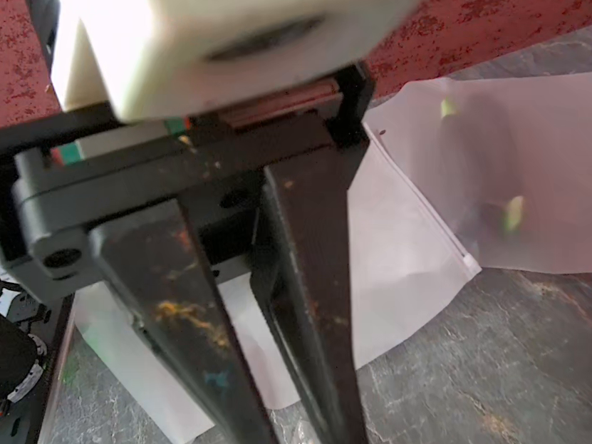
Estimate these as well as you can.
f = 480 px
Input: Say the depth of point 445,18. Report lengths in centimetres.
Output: 61.0 centimetres
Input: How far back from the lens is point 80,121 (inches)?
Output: 4.5 inches
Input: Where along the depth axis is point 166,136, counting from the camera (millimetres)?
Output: 118 millimetres
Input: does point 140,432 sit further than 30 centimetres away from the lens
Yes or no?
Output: yes
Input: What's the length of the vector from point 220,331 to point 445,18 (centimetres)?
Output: 60.2 centimetres
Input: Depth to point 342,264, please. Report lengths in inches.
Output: 4.7 inches
